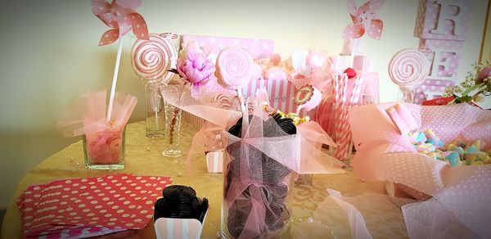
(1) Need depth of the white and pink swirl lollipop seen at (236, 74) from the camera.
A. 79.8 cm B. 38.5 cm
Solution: A.
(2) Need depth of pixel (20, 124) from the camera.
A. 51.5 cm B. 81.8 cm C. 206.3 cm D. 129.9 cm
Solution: D.
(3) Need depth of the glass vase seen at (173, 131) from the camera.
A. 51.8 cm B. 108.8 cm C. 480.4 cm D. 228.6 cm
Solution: B.
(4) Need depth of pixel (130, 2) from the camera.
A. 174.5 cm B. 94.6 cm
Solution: B.
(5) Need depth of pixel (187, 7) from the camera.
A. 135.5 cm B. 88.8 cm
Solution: A.
